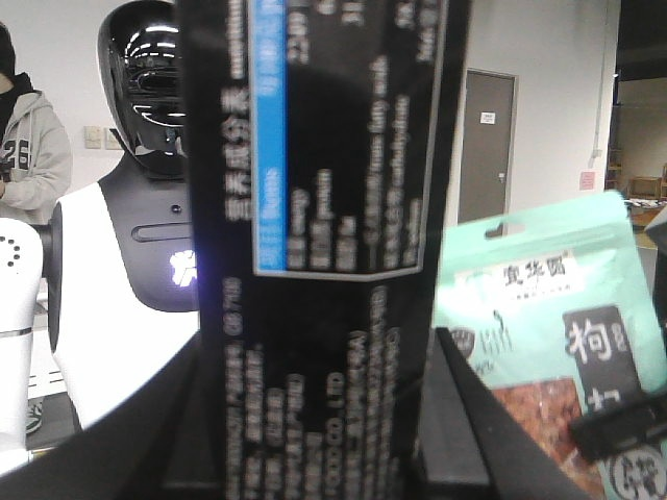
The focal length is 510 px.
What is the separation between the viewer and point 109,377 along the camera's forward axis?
0.656 m

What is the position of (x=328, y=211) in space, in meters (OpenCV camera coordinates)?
(0.001, -0.002, 0.062)

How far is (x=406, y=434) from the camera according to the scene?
75mm

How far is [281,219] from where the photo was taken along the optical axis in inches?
2.46

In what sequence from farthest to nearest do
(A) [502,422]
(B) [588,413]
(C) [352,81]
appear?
(B) [588,413] > (A) [502,422] > (C) [352,81]

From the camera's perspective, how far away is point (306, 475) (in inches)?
2.84

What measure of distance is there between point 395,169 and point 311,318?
22 mm

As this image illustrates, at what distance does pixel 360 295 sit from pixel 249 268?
0.047 ft

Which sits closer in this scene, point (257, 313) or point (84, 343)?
point (257, 313)

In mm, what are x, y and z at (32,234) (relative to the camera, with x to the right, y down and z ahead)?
(-370, 8, 659)

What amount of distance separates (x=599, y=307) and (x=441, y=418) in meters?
0.224

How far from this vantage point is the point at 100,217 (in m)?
0.680

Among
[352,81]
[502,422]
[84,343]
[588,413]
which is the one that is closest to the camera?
[352,81]

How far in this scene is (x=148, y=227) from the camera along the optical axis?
69.1 cm

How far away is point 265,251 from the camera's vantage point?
6.3 cm

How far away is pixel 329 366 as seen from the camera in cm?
6.8

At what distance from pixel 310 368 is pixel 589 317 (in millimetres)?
250

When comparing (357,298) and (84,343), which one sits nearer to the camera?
(357,298)

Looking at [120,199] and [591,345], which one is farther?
[120,199]

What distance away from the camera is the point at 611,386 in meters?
0.248

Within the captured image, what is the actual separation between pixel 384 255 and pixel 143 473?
4.2 cm

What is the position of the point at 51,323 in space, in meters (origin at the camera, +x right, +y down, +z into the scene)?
(-0.317, 0.111, 0.604)

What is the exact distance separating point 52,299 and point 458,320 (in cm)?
56.0
